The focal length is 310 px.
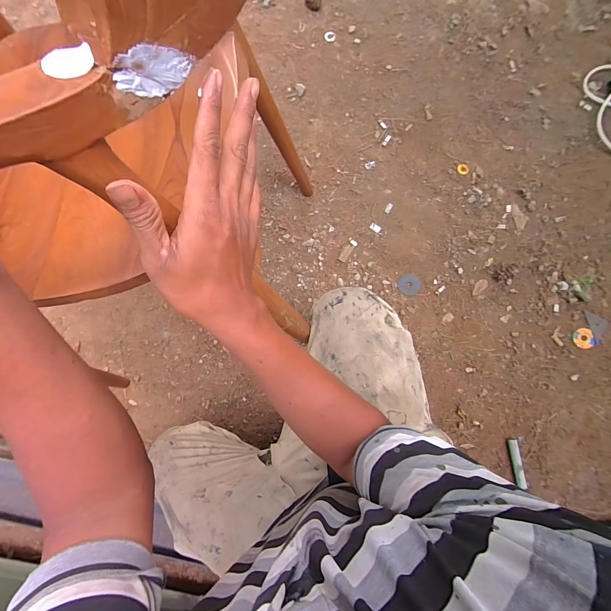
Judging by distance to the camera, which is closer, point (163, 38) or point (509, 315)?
point (163, 38)

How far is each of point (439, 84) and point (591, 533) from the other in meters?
1.146

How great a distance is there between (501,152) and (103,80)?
41.38 inches

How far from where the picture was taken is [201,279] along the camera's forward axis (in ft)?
0.775

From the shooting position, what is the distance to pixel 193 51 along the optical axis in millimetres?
199

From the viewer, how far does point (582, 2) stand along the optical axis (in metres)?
0.978

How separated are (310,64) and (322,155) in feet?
1.011

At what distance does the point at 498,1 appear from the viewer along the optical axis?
0.986 m

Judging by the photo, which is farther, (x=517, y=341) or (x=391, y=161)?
(x=391, y=161)

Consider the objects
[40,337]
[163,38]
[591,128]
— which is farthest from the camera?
[591,128]

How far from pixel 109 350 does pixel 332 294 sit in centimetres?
71.5

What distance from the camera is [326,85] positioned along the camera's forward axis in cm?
97.7

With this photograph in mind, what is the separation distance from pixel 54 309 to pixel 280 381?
969 mm

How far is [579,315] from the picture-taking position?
82.4cm

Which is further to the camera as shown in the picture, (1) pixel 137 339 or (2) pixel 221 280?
(1) pixel 137 339

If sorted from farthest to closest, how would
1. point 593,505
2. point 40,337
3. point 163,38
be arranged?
1. point 593,505
2. point 40,337
3. point 163,38

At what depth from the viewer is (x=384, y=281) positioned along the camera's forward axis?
0.877m

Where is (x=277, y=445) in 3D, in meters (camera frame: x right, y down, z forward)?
(-0.048, 0.241, 0.530)

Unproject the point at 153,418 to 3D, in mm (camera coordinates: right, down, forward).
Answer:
(-426, 318, 865)

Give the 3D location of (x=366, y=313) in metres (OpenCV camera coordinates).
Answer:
(0.105, 0.014, 0.537)

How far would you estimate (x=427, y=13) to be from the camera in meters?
0.983

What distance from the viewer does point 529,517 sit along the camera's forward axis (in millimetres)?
181

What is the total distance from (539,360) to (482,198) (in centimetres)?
46.6
